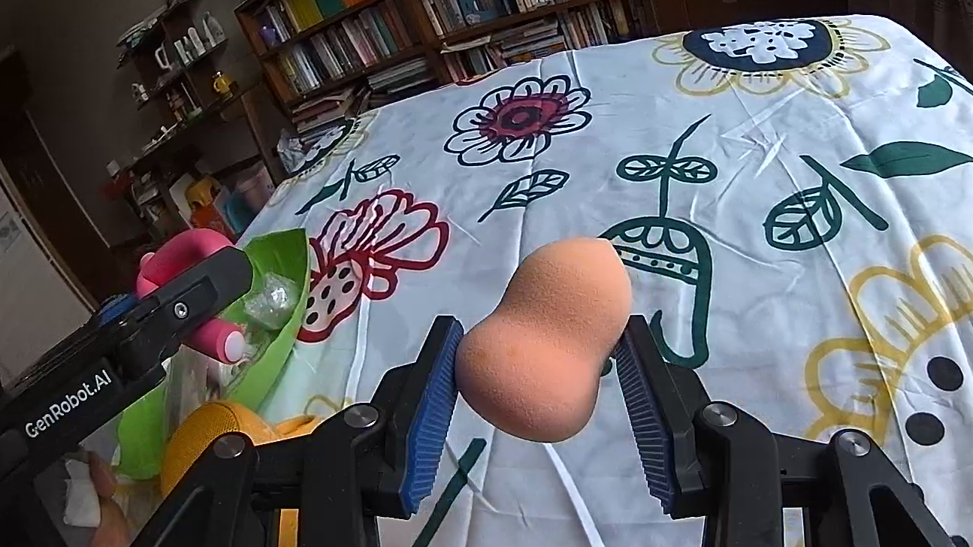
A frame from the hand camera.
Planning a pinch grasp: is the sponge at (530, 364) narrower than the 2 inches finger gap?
yes
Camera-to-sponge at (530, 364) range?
Around 3.7 inches.
